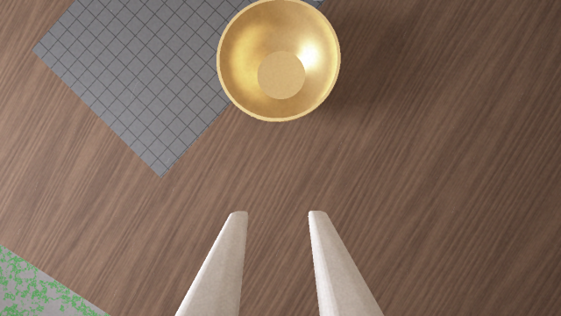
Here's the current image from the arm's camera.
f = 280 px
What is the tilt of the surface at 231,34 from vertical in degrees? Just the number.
8
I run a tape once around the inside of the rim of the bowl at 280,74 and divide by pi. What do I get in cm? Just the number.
12.6
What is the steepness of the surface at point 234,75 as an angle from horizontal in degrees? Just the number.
59
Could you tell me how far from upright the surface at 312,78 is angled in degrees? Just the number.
50
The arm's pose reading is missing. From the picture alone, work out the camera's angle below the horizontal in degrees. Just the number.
86
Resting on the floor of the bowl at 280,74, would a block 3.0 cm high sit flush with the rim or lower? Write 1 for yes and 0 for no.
1
